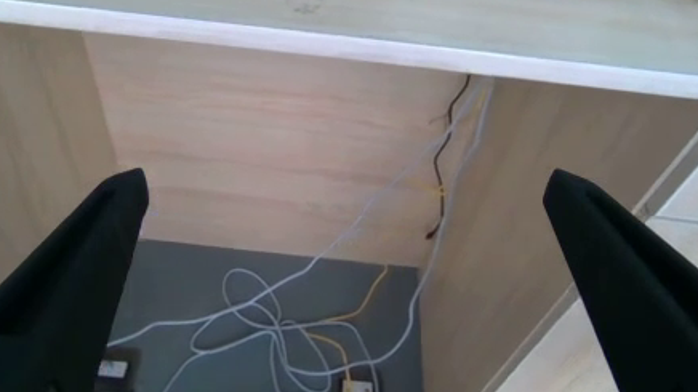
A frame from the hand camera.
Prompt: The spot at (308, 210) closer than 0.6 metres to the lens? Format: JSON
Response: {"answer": false}

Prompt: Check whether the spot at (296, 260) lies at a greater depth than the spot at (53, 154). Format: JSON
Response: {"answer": true}

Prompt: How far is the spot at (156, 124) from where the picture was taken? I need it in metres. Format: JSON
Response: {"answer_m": 1.05}

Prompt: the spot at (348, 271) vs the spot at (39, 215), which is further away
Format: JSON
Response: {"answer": "spot at (348, 271)"}

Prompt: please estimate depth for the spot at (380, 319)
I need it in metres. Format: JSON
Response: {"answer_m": 1.26}

